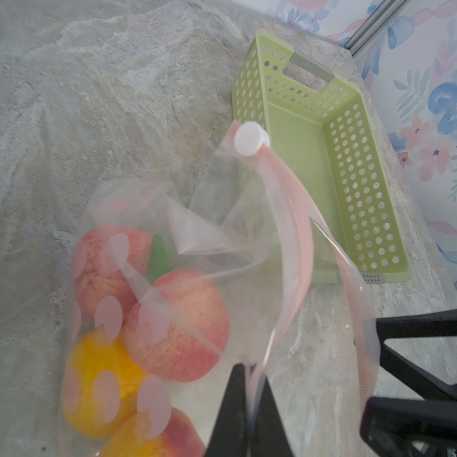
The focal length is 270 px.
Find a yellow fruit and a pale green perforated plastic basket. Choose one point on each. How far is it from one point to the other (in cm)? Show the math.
Yellow fruit: at (102, 375), depth ~ 15.3 cm
Pale green perforated plastic basket: at (316, 125), depth ~ 47.8 cm
Difference across the image ~ 32.2 cm
Depth difference = 47.8 - 15.3 = 32.5 cm
Total distance = sqrt(difference across the image**2 + depth difference**2) = sqrt(32.2**2 + 32.5**2) = 45.8 cm
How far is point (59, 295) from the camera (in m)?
0.21
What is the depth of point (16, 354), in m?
0.19
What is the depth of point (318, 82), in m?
0.41
